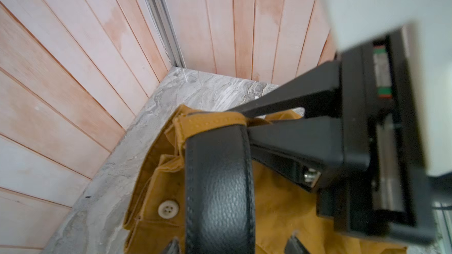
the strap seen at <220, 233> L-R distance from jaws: 0.6 cm left
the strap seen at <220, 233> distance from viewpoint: 7.5 cm
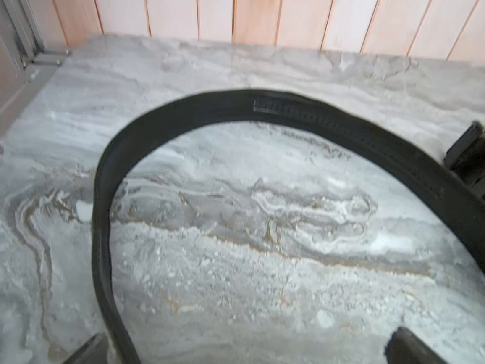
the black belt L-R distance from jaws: 16.1 cm right
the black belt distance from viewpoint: 20.7 cm
